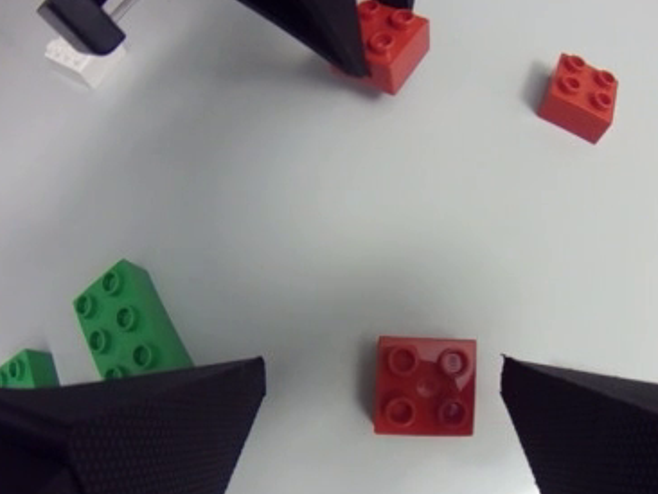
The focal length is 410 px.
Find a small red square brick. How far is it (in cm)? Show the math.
Position in the image: (426, 367)
Opposite edges: (375, 385), (472, 388)
Size in pixels = √((472 - 375)² + (388 - 385)²) = 97 px
Real size ≈ 3.1 cm
Depth = focal length × real size / size in pixels = 410 × 3.1 / 97 = 13.1 cm
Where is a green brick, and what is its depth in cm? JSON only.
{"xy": [126, 326], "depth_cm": 12.3}
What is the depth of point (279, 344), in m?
0.145
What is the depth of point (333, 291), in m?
0.150
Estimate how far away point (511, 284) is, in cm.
15.2
